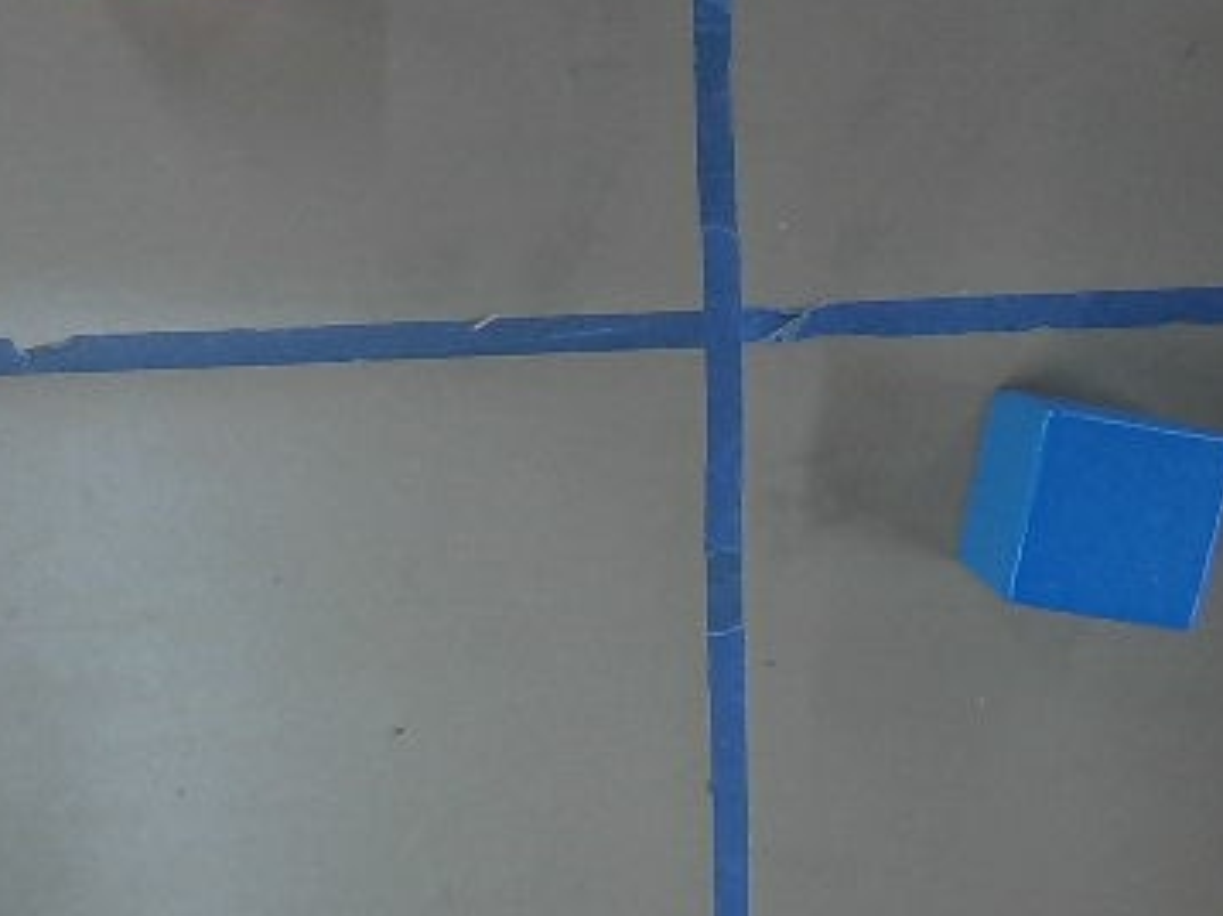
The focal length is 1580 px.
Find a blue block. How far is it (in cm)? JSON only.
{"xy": [1091, 507], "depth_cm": 38.5}
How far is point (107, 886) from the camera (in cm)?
45.5
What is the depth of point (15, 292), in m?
0.422
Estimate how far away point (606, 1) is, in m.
0.409
